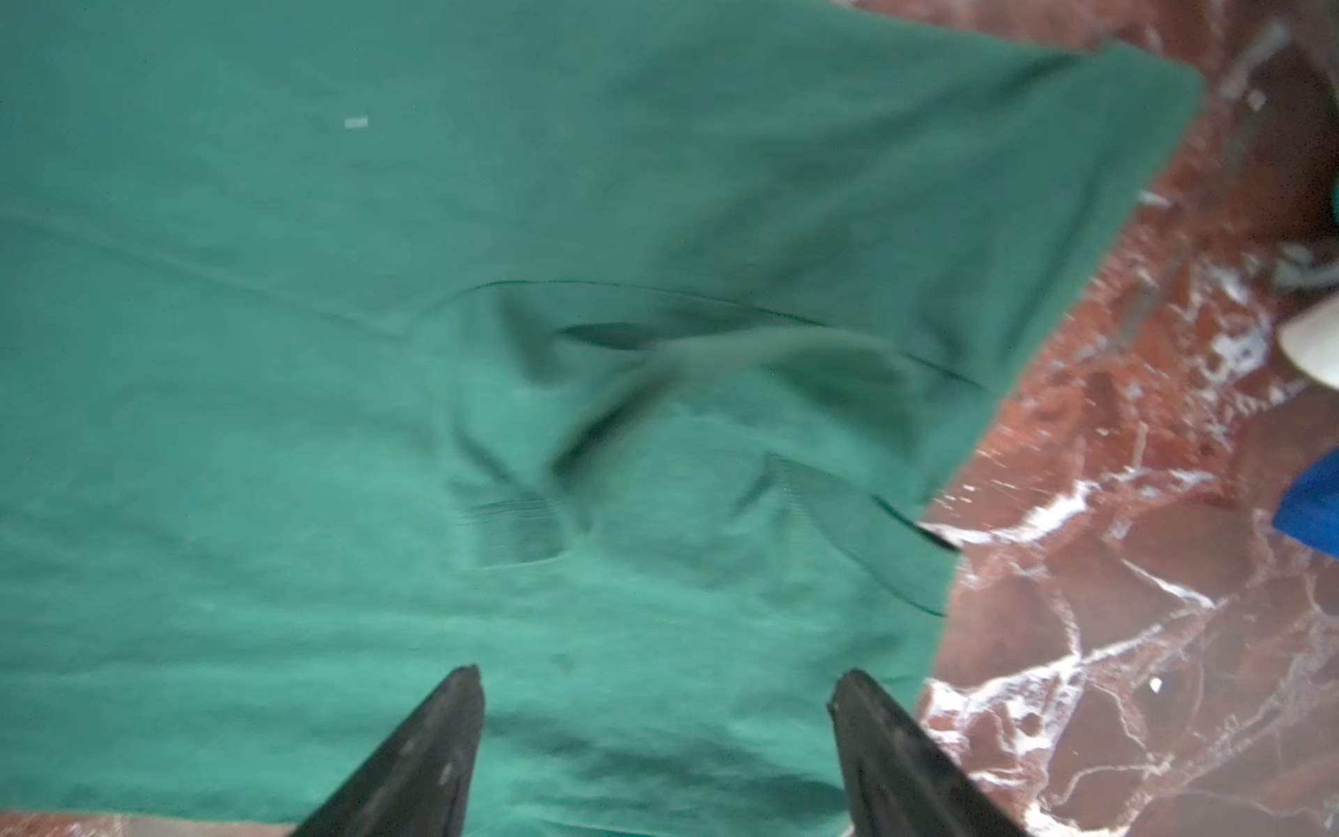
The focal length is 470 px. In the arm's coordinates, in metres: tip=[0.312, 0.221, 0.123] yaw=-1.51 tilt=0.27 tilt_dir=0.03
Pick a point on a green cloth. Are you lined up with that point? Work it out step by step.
Green cloth: at (532, 373)
Where the gripper would land: (645, 491)
Error right in the image ≈ -0.045 m
Error up in the image ≈ 0.048 m
Image right, in the arm's axes = (cos(yaw), sin(yaw)) = (cos(-1.51), sin(-1.51)) = (0.061, -0.998)
Image up, in the arm's axes = (-sin(yaw), cos(yaw)) = (0.998, 0.061)
Move = error right · image right + error up · image up = -0.045 · (0.061, -0.998) + 0.048 · (0.998, 0.061) = (0.045, 0.048) m
Goal = tip + move = (0.312, 0.221) + (0.045, 0.048) = (0.357, 0.269) m
Length of the move = √(0.045² + 0.048²) = 0.066 m
Lined up (within 0.02 m)? 0.066 ≥ 0.02, so no
